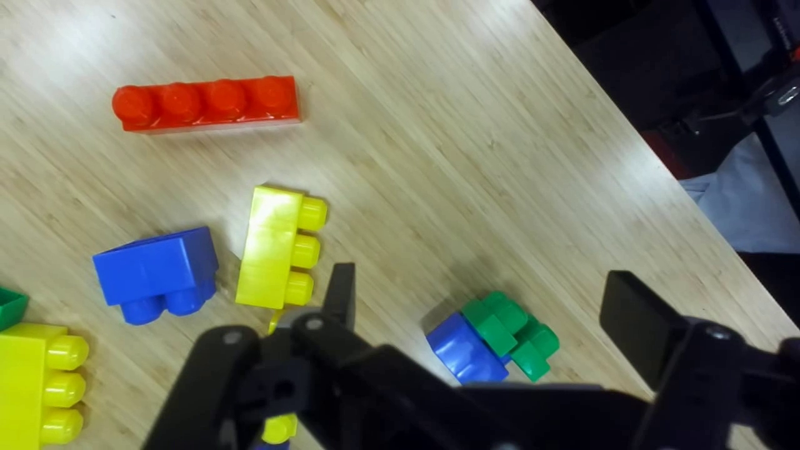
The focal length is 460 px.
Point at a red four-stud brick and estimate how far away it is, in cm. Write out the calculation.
Pixel: (205, 105)
Edges: (113, 111), (298, 99)
Span in pixels = sqrt((298 - 113)^2 + (111 - 99)^2) = 185 px
Physical span: about 12.6 cm
Depth = focal length * physical span / span in pixels = 460 * 12.6 / 185 = 31.3 cm
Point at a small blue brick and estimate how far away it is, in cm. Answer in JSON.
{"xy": [467, 351], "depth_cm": 36.1}
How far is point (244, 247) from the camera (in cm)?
36.1
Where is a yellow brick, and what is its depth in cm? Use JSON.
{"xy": [268, 246], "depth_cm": 36.2}
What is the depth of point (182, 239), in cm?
33.5
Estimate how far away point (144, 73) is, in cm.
36.6
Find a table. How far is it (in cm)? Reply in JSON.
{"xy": [437, 156], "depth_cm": 39.4}
